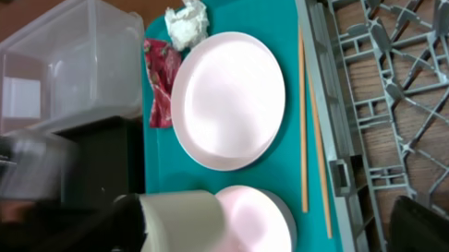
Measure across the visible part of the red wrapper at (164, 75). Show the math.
Actual size ~ 13.0 cm
Opposite edges: (162, 40), (168, 127)
Apparent size = sqrt((168 - 162)**2 + (127 - 40)**2) = 87 px
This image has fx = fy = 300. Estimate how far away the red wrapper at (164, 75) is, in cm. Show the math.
Distance from the camera = focal length * actual size / apparent size = 300 * 13.0 / 87 = 44.8 cm
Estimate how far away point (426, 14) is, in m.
0.302
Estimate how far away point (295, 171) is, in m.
0.364
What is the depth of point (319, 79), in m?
0.257
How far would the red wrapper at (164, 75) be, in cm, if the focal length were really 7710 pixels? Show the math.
Distance from the camera = focal length * actual size / apparent size = 7710 * 13.0 / 87 = 1152.1 cm
